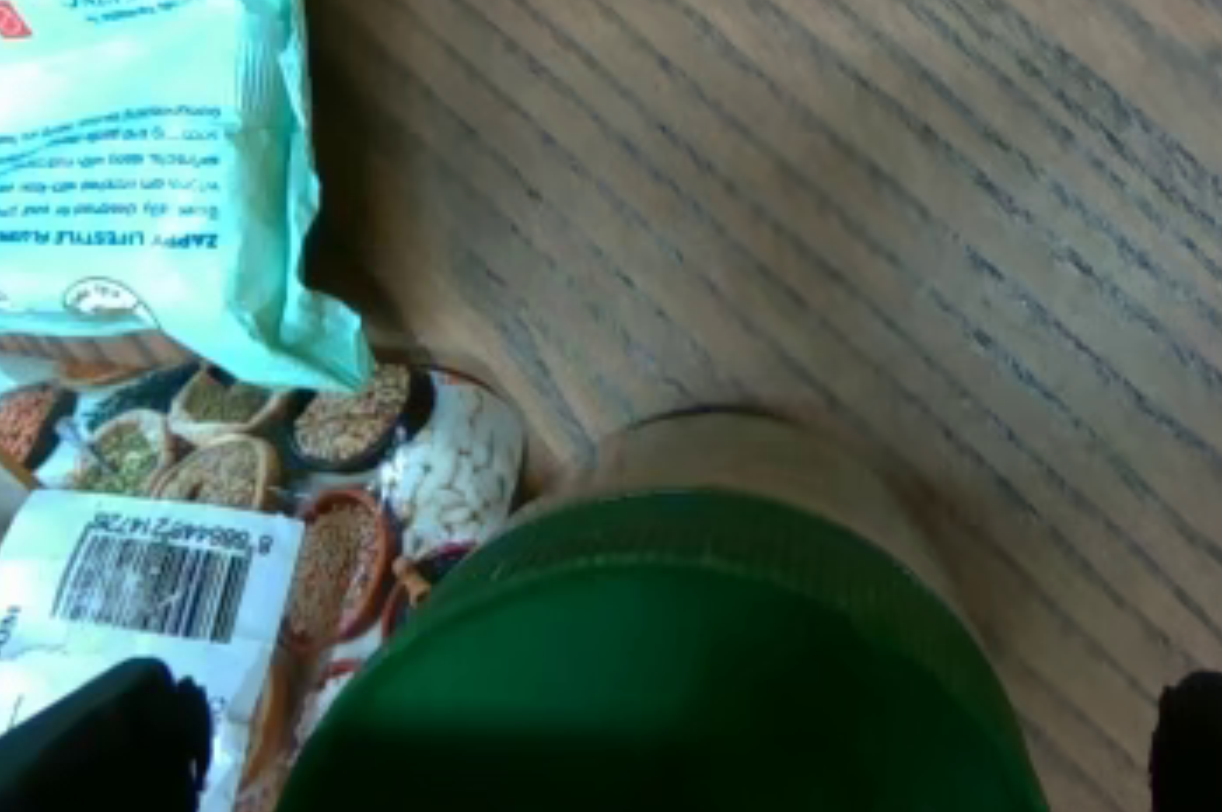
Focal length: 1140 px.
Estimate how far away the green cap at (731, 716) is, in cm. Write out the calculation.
Real span: about 5.5 cm
Endpoints: (325, 719), (1008, 714)
Apparent span = sqrt((1008 - 325)^2 + (719 - 714)^2) = 683 px
Depth = focal length * real span / apparent span = 1140 * 5.5 / 683 = 9.2 cm
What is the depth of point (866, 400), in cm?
16.9
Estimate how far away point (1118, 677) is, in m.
0.167
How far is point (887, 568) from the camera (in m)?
0.105
